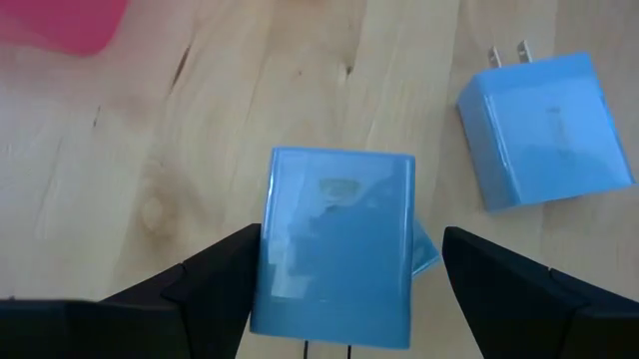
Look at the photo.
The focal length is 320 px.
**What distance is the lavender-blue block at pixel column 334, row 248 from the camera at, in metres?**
0.091 metres.

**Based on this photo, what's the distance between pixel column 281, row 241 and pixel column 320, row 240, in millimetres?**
Straight line: 12 millimetres.

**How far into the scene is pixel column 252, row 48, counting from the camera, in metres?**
That's 0.168 metres.

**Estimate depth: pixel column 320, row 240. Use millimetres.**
92 millimetres or so.

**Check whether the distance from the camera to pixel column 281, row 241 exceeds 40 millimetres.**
Yes.

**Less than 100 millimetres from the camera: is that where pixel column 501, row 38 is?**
No.

